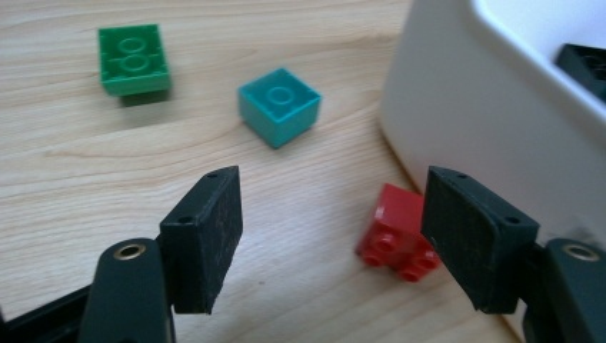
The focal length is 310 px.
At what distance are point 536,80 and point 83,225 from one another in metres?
0.170

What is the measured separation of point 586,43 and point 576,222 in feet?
0.714

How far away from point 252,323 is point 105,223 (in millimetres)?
76

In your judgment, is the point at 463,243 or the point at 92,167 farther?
the point at 92,167

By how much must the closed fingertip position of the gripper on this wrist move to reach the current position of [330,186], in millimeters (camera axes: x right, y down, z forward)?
(4, 0, 43)

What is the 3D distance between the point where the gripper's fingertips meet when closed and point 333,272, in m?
0.039

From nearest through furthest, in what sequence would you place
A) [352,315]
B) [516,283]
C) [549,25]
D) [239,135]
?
[516,283]
[352,315]
[239,135]
[549,25]

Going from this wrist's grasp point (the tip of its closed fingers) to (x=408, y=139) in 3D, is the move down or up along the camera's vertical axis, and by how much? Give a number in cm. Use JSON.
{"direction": "up", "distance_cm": 2.3}

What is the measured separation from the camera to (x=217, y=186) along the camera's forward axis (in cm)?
8.3

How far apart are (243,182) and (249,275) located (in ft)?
0.150

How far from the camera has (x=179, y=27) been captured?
0.221m

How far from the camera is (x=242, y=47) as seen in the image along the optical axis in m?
0.216

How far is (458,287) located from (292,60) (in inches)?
6.62

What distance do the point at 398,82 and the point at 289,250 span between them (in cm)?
9.2

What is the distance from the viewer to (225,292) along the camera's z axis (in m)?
0.122

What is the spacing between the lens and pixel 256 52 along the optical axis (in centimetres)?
21.5

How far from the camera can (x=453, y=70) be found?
11.0 cm

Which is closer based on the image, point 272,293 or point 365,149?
point 272,293

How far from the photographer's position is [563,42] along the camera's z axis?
21.7cm

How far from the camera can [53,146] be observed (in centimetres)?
15.0

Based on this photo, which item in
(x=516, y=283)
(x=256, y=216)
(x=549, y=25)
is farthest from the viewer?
(x=549, y=25)

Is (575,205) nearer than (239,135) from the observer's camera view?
Yes

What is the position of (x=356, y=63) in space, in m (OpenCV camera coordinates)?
(0.038, -0.078, 0.222)

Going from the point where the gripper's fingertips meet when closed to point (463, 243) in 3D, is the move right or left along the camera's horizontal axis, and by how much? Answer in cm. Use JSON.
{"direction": "right", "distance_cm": 3.0}

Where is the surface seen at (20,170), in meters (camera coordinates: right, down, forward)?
(-0.129, -0.001, 0.141)

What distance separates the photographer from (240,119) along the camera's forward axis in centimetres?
17.6

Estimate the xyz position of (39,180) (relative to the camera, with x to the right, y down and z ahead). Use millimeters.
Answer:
(-119, 4, 139)
